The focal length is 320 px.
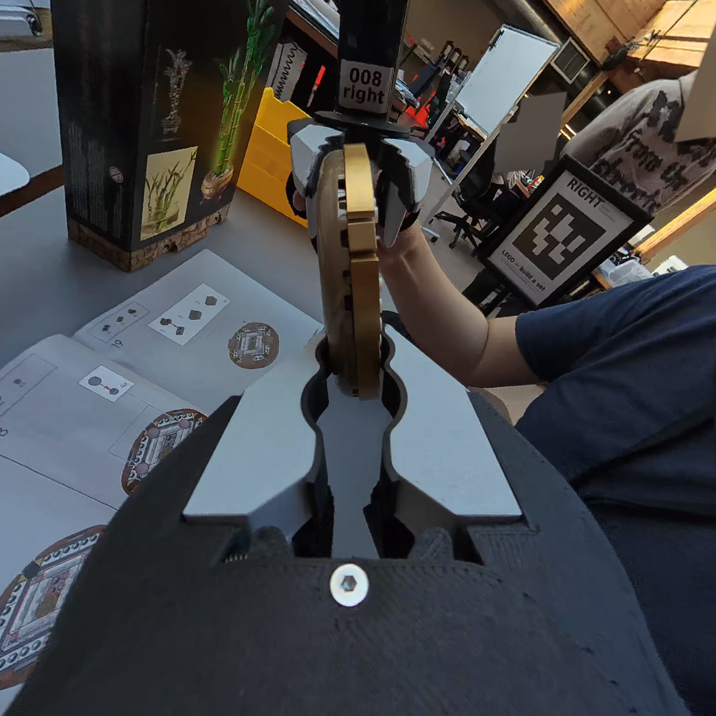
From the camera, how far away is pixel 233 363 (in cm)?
33.1

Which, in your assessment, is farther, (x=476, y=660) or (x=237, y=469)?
(x=237, y=469)

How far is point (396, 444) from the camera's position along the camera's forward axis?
7.9 cm

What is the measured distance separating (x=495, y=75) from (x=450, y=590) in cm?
366.5

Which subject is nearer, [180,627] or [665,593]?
[180,627]

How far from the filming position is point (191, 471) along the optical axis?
7.3 cm

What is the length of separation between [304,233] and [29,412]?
1.454 ft

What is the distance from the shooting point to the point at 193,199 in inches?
13.93

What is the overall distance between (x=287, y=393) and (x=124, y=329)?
0.271 meters

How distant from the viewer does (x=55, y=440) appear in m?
0.214

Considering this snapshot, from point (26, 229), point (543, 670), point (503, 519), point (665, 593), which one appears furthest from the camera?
point (26, 229)

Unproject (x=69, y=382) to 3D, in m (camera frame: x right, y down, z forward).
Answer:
(-0.205, 0.018, 0.231)

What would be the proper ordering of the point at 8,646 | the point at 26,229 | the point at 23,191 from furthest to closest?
the point at 23,191, the point at 26,229, the point at 8,646

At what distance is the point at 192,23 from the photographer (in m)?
0.227

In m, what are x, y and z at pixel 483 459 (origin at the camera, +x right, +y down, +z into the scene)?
(0.029, 0.024, 0.074)

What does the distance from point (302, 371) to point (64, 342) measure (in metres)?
0.247

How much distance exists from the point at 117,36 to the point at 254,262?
0.248m

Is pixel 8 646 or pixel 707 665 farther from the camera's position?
pixel 707 665

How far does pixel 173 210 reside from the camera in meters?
0.331

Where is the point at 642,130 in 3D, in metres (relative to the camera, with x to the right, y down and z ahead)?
(0.890, -0.711, 1.015)

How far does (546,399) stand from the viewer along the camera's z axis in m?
0.399

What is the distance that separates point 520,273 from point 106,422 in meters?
0.962

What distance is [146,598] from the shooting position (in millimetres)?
52
